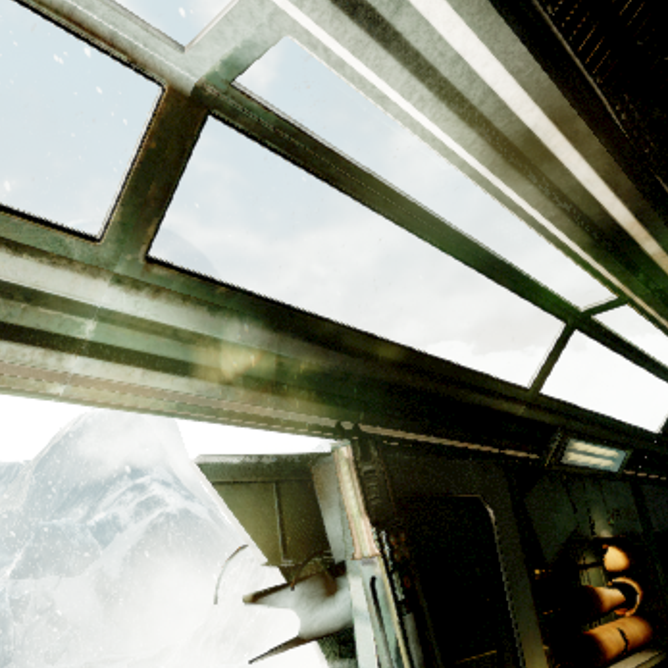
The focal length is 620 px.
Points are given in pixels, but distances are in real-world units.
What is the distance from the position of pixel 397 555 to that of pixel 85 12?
2.78m

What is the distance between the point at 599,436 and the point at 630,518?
1.48 metres

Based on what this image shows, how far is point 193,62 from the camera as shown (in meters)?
2.12

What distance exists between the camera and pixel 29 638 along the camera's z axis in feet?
130

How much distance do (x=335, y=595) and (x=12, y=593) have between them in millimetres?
48407

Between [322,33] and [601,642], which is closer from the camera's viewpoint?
[322,33]

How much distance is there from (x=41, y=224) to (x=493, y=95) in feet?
5.73

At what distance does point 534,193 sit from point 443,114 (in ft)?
2.79

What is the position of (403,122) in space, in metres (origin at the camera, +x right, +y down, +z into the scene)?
(0.28, -0.86, 2.52)

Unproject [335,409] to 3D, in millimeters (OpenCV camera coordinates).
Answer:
(7, 425, 3450)

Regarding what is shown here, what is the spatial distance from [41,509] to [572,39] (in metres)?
68.9

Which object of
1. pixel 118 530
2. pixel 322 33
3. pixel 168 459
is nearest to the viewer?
pixel 322 33

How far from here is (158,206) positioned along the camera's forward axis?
2.30 meters

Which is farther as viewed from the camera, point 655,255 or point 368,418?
point 655,255

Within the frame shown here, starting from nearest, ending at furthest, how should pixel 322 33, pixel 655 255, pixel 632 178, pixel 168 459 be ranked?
pixel 322 33
pixel 632 178
pixel 655 255
pixel 168 459

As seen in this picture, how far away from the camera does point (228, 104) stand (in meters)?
2.30

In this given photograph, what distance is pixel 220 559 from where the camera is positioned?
49.3m

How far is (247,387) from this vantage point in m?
2.97

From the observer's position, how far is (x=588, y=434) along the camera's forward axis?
19.8ft

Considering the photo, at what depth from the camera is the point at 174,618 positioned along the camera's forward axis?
43036mm

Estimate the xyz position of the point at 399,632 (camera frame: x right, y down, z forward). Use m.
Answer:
(0.33, 1.52, 3.11)

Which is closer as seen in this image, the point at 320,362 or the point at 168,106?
the point at 168,106

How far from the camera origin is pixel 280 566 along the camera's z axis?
3795 millimetres
